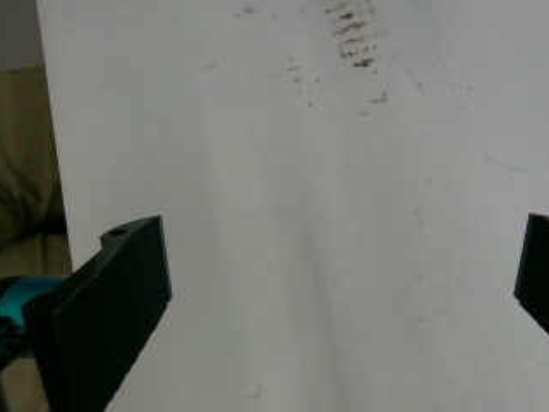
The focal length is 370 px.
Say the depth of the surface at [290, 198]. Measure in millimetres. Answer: Somewhere near 265 mm.
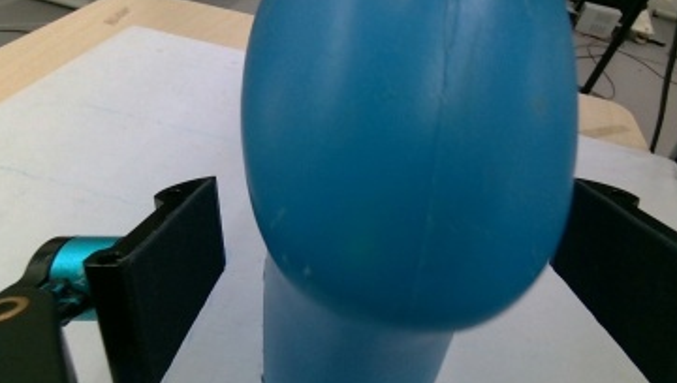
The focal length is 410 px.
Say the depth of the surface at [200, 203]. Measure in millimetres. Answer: Somewhere near 93 mm.
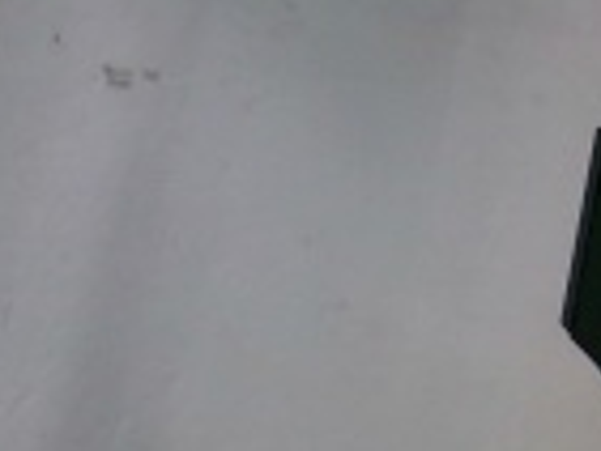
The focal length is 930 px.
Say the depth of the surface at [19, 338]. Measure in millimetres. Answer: Somewhere near 252 mm.
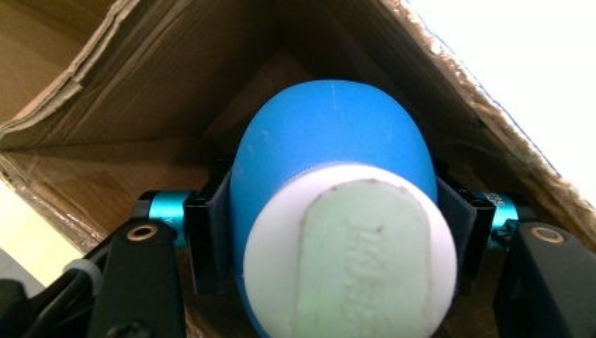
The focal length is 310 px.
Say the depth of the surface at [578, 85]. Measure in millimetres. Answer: Somewhere near 230 mm.
